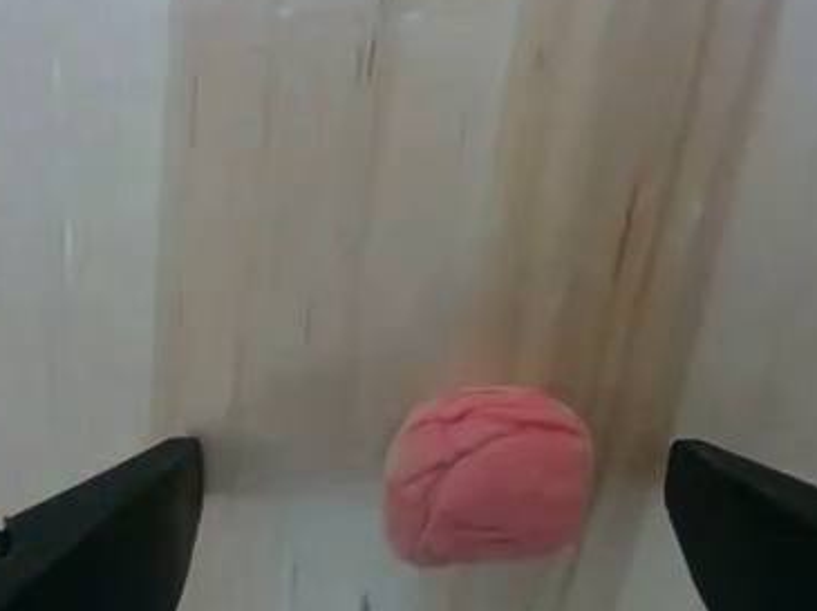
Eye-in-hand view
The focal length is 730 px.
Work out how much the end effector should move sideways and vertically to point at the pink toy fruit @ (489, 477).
Right: 0.9 cm, then down: 0.6 cm.
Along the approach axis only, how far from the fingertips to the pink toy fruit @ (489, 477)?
0.7 cm.
